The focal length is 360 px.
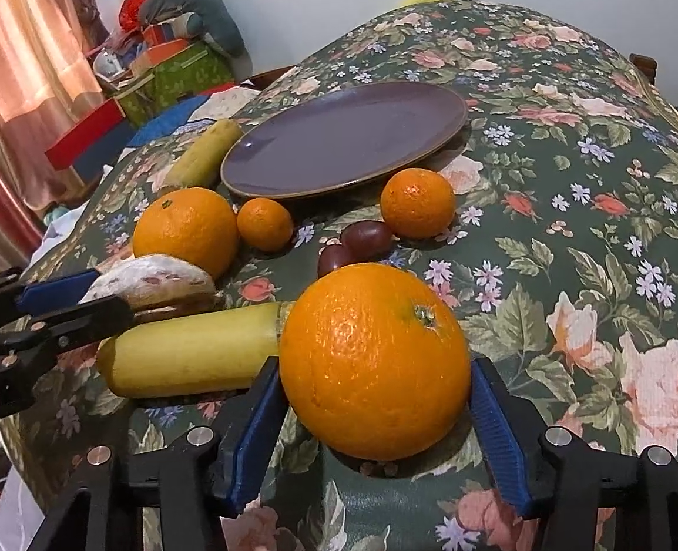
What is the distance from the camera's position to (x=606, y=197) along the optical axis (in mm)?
174

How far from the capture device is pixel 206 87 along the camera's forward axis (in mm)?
1476

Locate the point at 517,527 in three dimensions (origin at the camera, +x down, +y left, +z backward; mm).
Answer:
(82, -56, -86)

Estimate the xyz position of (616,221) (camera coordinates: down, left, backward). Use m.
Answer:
(-0.031, -0.155, -0.159)

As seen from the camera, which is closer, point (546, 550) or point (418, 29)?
point (546, 550)

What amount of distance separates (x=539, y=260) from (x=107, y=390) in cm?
23.4

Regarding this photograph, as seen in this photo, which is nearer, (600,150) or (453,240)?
(453,240)

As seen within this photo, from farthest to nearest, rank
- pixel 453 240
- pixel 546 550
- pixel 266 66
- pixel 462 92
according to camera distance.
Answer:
pixel 266 66 → pixel 462 92 → pixel 453 240 → pixel 546 550

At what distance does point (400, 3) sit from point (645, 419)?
154.3cm

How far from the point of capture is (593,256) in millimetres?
149

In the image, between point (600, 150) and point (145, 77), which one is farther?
point (145, 77)

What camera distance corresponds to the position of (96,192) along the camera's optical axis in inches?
17.00

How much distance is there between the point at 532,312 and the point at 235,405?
120 mm

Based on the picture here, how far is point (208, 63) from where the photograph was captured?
4.752ft

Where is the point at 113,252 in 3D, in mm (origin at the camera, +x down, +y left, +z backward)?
(-19, 190, -262)

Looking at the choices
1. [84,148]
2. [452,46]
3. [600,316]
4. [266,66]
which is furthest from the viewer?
[266,66]

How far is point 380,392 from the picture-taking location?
0.09 m

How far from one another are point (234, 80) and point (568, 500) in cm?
201.6

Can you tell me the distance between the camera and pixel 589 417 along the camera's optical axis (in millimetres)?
107

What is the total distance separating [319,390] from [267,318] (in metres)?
0.05

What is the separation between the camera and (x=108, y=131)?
3.118ft

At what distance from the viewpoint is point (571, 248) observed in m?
0.15
